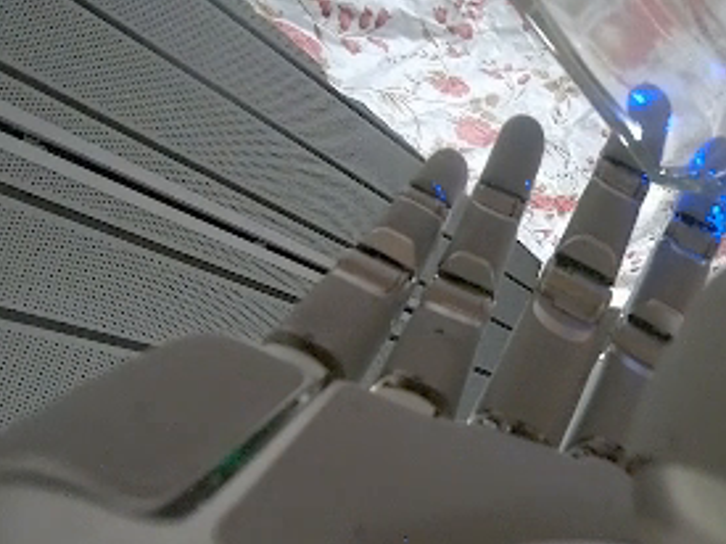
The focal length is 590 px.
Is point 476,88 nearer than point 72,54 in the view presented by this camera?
Yes

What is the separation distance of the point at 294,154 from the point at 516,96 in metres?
1.036

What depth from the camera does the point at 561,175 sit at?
2.985 feet

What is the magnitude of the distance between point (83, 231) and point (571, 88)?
1.059m

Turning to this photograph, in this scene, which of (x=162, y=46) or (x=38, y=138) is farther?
(x=162, y=46)

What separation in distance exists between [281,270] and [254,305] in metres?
0.114

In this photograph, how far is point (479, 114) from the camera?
848 mm

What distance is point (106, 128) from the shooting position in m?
1.465

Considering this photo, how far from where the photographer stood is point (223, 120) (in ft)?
5.360

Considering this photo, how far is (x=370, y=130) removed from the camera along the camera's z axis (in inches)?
76.36

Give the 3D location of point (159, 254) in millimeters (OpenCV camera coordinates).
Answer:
(-414, -33, 1495)

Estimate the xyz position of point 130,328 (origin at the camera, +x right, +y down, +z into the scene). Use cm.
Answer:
(-45.3, 11.2, 144.3)

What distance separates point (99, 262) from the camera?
1.422 meters

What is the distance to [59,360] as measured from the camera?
4.455ft

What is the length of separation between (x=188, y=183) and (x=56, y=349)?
42.3cm

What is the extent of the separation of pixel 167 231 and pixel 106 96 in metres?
0.279

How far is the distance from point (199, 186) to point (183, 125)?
5.22 inches

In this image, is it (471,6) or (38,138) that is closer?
(471,6)

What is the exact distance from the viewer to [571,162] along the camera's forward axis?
0.868m

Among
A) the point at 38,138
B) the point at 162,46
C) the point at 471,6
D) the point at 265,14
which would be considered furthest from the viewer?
the point at 162,46

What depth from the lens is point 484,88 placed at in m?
0.799

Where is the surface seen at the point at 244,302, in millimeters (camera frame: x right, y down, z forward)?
(-265, 71, 1608)

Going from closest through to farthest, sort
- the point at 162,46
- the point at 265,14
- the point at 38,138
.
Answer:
the point at 265,14
the point at 38,138
the point at 162,46
